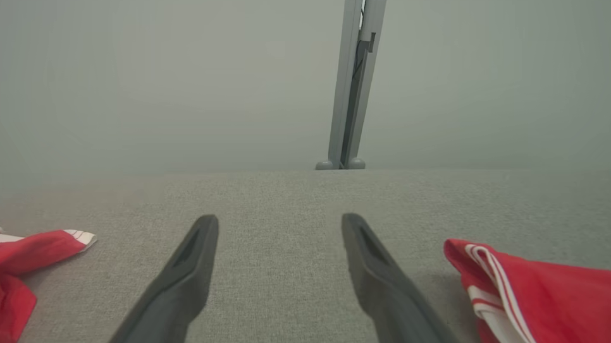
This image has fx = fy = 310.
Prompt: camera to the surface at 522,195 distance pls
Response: 0.385 m.

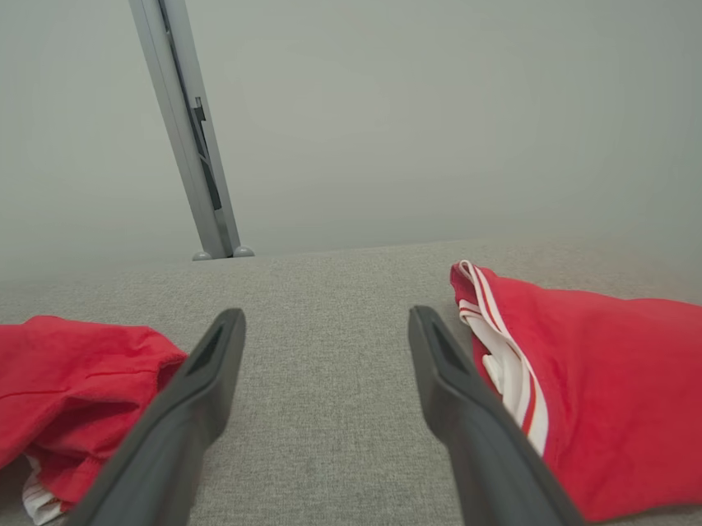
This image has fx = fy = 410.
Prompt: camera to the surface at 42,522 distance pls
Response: 0.184 m.

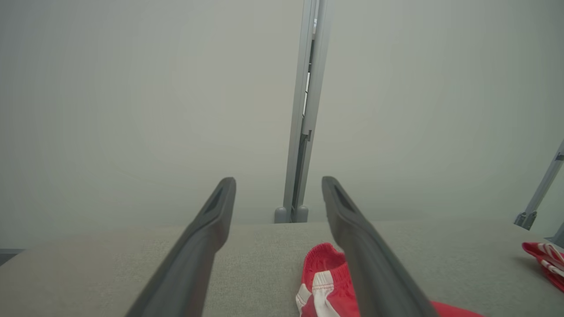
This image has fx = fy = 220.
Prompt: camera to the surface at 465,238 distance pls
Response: 0.429 m.

